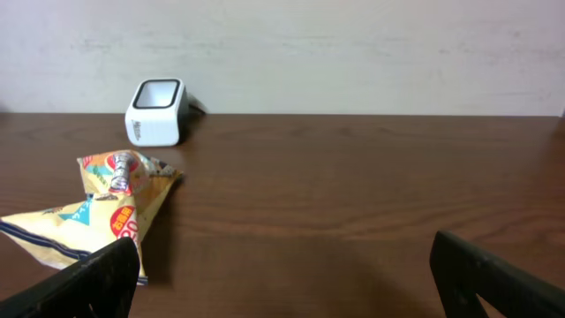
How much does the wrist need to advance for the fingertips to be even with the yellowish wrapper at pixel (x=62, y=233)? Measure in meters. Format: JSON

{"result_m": 0.107}

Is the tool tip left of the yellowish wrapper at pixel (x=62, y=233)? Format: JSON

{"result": false}

